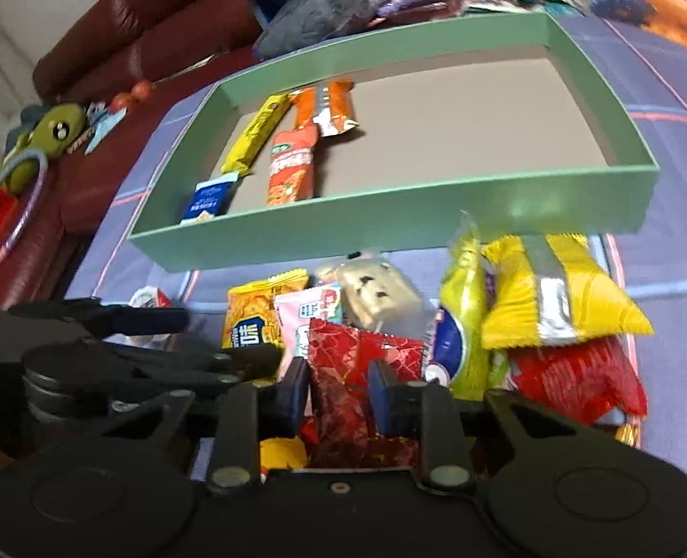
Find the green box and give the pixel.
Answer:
(375, 243)

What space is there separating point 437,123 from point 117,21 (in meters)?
1.43

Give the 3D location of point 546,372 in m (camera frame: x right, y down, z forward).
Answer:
(0.090, 0.042, 0.146)

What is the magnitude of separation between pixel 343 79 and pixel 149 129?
64.3cm

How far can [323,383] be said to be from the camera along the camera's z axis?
132 millimetres

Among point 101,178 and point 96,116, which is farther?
point 96,116

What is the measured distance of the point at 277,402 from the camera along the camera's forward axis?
0.303 ft

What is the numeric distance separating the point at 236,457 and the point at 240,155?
328 mm

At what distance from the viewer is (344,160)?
12.26 inches

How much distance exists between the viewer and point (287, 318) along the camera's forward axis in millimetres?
211

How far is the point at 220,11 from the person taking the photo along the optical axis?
0.85m

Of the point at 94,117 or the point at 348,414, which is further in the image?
the point at 94,117

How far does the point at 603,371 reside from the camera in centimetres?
13.4

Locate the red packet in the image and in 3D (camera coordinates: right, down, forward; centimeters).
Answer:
[350,373], at (0.2, 3.5, 13.8)

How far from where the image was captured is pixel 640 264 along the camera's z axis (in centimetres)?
17.7

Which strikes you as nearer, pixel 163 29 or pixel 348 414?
pixel 348 414

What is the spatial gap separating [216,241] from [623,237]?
0.28 m

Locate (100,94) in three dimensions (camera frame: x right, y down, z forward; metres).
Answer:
(-1.035, -0.786, 1.204)

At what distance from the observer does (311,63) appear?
36.4cm
